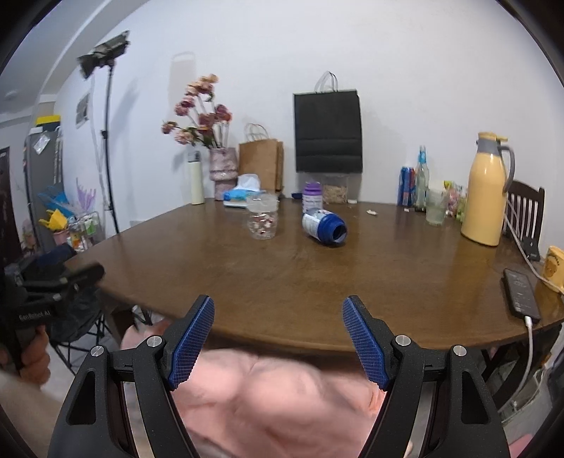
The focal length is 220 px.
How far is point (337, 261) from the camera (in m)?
0.36
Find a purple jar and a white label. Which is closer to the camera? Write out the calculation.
Purple jar: pixel (312, 196), depth ≈ 61.1 cm
White label: pixel (310, 221), depth ≈ 43.9 cm
Depths: 43.9 < 61.1
Answer: white label
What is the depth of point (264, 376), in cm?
20.0
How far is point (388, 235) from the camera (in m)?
0.47
